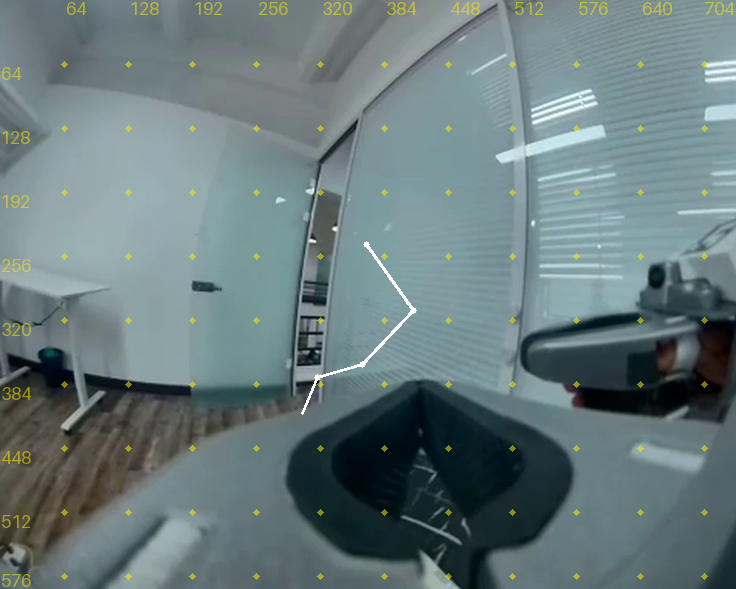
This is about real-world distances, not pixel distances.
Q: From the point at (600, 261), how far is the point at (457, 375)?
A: ~0.432 m
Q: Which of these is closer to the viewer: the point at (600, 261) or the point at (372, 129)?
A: The point at (600, 261)
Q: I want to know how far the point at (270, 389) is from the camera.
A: ~2.009 m
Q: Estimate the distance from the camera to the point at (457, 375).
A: ~0.577 m
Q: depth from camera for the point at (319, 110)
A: ~2.047 m
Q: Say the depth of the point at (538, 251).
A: ~0.412 m
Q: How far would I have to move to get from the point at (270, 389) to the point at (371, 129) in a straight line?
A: ~2.160 m
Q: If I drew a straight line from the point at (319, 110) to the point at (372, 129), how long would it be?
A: ~1.428 m
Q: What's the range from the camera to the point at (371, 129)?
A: ~1.166 m
